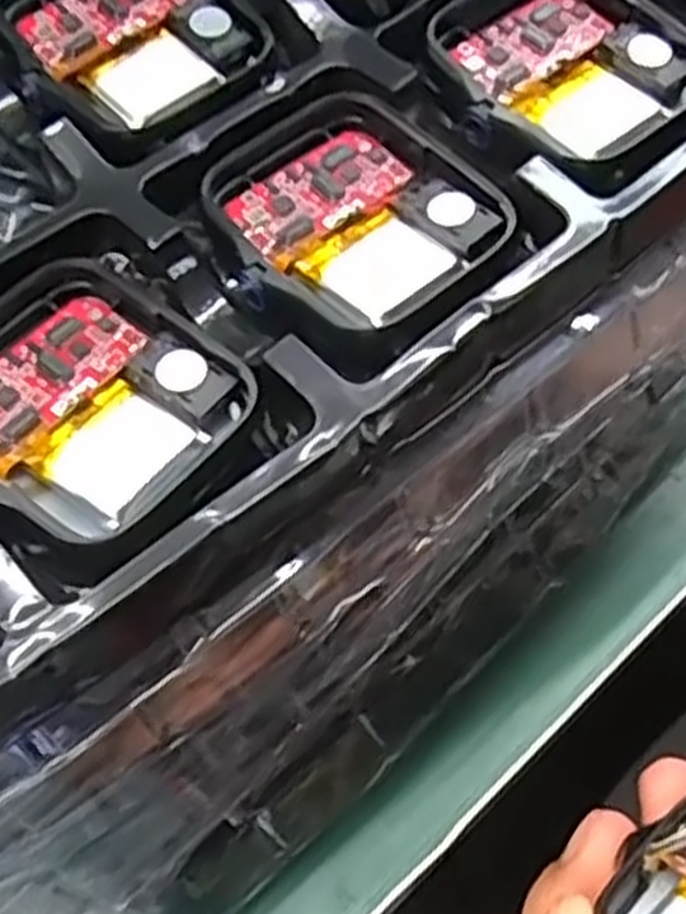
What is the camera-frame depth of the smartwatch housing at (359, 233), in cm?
15.6
